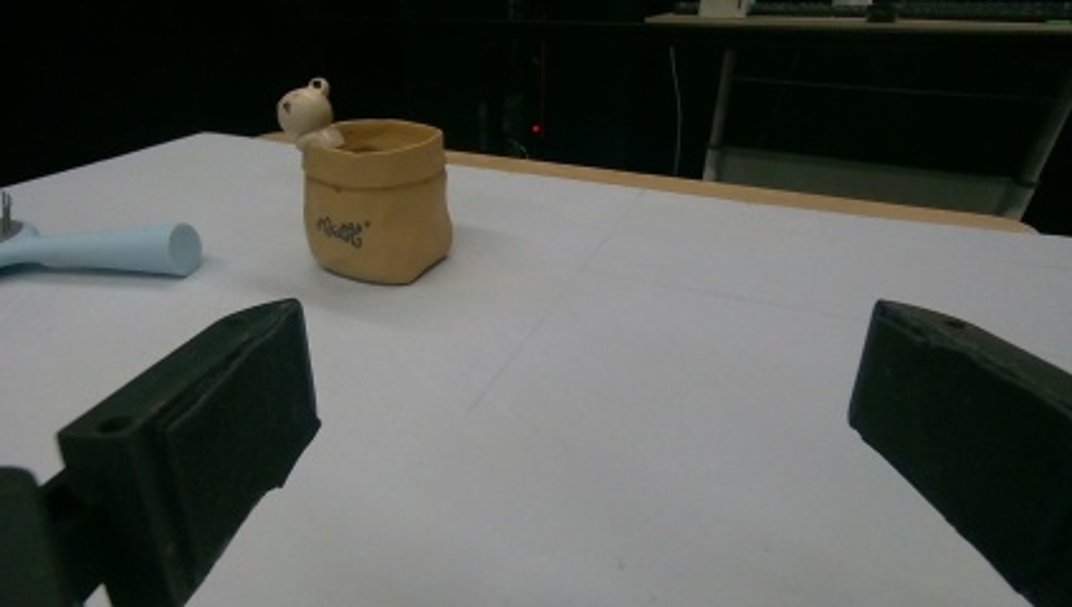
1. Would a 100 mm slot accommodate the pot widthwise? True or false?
true
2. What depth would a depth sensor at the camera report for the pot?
283 mm, roughly.
